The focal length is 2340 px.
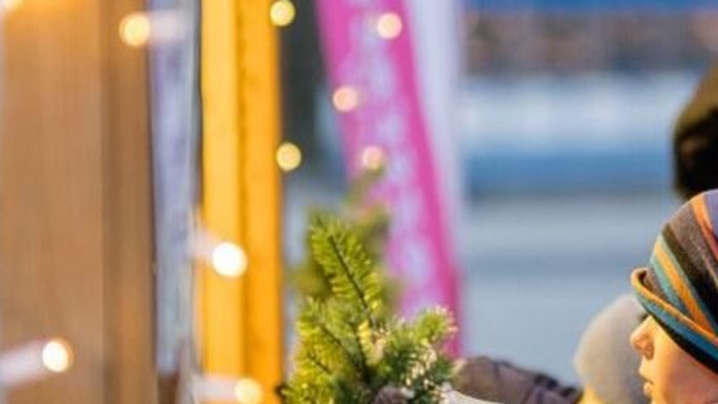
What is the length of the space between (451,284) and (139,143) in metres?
3.64

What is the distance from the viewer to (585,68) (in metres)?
19.9

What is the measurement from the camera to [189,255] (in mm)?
2657

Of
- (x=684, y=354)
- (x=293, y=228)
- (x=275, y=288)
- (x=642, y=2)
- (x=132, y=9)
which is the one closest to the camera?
(x=132, y=9)

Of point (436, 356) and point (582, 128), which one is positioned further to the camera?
point (582, 128)

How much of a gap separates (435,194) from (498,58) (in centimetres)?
1425

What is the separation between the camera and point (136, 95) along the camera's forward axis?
243cm

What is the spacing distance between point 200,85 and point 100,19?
2.35 m

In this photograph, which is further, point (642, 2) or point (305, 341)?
point (642, 2)

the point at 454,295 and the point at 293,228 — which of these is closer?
the point at 454,295

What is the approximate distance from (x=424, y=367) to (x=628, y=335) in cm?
119

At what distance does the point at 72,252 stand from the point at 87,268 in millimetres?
23

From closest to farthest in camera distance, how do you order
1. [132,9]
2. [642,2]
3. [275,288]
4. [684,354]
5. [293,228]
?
[132,9]
[684,354]
[275,288]
[293,228]
[642,2]

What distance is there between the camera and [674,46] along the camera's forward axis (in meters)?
19.6

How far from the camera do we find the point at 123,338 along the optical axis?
2428mm

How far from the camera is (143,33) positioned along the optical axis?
2.42m

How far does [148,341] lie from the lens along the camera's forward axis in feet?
8.01

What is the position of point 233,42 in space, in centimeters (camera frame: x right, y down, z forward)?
(-26, -34, 497)

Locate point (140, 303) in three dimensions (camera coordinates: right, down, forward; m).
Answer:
(-0.22, 0.10, 2.43)

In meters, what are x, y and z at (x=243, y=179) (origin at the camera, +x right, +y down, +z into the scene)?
(-0.25, -0.05, 5.16)

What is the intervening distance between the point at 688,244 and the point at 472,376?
69 cm

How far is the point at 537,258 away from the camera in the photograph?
1704cm

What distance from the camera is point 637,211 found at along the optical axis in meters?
19.4
